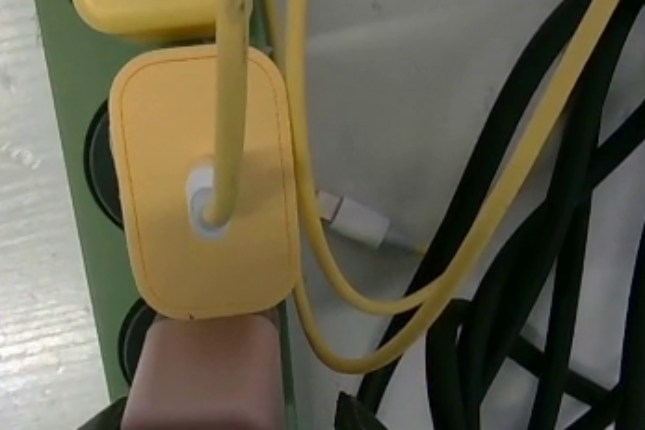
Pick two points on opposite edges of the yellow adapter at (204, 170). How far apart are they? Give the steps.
True span ~ 4.3 cm
Edges: (192, 48), (220, 316)
Span in the image = sqrt((220 - 192)**2 + (316 - 48)**2) = 269 px
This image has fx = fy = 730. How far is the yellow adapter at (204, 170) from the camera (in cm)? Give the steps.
Distance from the camera = focal length * true span / span in the image = 730 * 4.3 / 269 = 11.7 cm
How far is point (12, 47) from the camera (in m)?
0.174
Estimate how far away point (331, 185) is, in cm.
19.3
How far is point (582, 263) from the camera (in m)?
0.197
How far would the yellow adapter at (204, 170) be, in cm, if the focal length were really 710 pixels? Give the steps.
Distance from the camera = focal length * true span / span in the image = 710 * 4.3 / 269 = 11.3 cm
